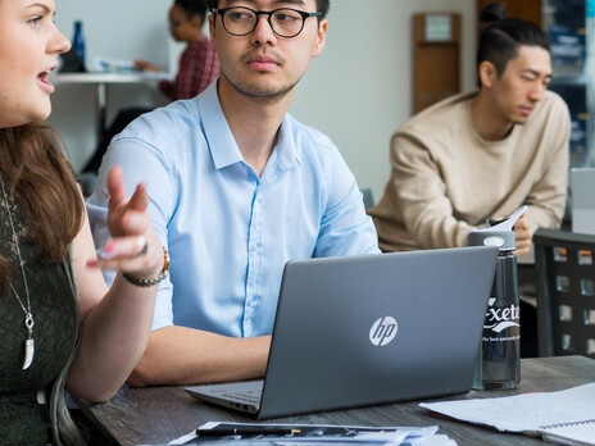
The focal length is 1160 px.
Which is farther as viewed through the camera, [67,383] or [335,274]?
[67,383]

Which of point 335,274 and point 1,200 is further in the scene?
point 1,200

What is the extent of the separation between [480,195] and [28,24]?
2.15m

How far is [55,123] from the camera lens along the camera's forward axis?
6559 mm

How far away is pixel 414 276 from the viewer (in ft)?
4.80

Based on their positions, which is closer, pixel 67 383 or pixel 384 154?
pixel 67 383

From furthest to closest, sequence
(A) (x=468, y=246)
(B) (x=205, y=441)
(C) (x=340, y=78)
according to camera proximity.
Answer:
1. (C) (x=340, y=78)
2. (A) (x=468, y=246)
3. (B) (x=205, y=441)

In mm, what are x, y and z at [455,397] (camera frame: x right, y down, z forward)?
(215, 238, 1566)

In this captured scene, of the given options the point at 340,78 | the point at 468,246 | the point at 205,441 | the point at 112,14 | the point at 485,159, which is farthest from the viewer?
the point at 340,78

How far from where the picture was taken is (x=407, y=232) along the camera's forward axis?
360 centimetres

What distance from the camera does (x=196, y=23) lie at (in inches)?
254

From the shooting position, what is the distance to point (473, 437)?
1.33 metres

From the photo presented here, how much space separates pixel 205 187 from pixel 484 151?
1686 millimetres

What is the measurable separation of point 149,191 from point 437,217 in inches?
58.5

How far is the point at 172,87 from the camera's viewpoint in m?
6.64

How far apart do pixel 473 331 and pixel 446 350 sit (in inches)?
1.9

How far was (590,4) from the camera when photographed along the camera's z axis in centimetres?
598

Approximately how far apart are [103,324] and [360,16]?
700cm

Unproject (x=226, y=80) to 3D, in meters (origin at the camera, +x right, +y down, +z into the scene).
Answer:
(-0.13, -0.26, 2.11)

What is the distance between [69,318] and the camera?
1672mm

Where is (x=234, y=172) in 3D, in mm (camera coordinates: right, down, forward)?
(-111, -90, 2064)

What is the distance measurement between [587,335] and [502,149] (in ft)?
4.13

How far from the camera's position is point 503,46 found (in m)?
3.66
